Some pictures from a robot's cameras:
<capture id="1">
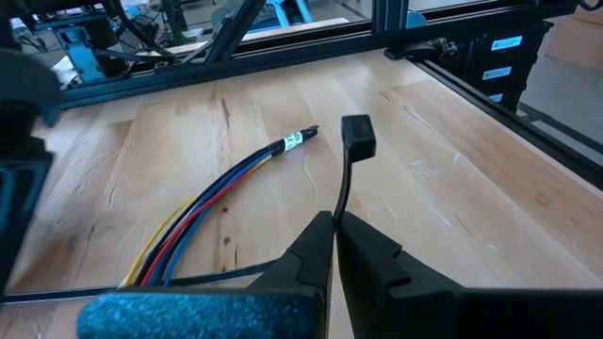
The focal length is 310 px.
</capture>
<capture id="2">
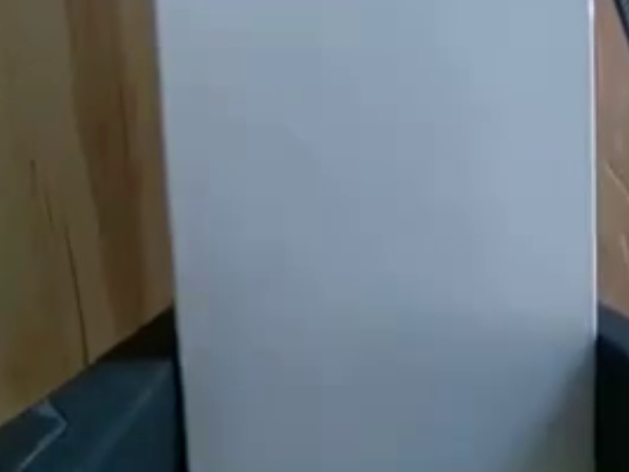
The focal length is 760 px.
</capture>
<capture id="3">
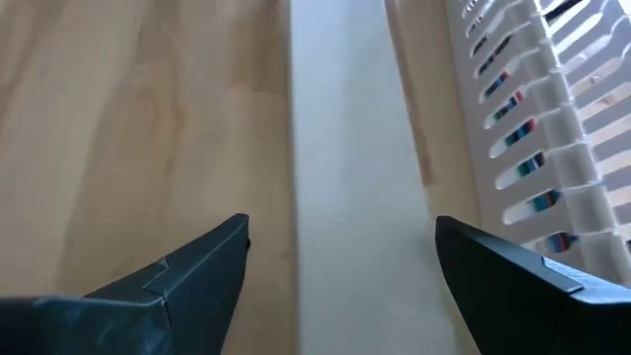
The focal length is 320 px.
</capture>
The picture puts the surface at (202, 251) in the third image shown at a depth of 76 mm.
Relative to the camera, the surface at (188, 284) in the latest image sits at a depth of 64 mm.
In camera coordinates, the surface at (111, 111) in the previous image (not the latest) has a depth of 132 mm.
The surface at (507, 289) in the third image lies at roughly 73 mm from the camera.
